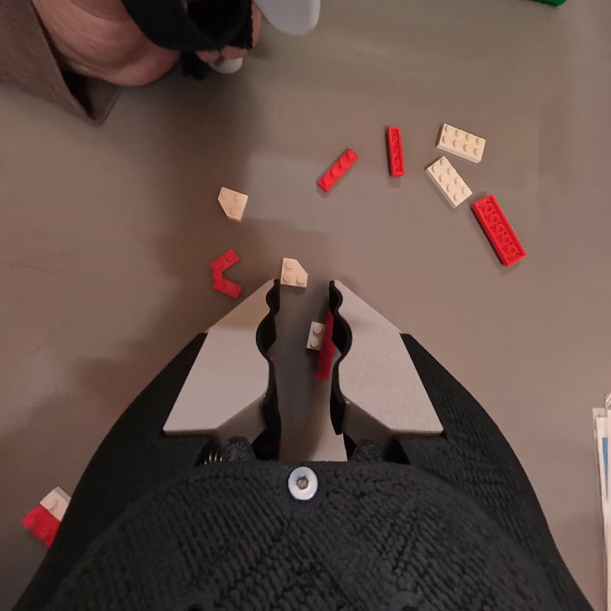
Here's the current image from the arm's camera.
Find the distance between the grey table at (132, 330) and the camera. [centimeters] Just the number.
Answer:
14.4
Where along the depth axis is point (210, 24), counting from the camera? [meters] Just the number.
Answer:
0.083
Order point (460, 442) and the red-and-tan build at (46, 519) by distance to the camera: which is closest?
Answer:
point (460, 442)
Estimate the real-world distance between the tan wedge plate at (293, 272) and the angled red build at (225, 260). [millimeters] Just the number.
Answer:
41
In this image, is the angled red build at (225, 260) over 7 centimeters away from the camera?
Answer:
yes
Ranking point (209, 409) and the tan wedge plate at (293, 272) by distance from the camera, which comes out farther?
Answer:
tan wedge plate at (293, 272)
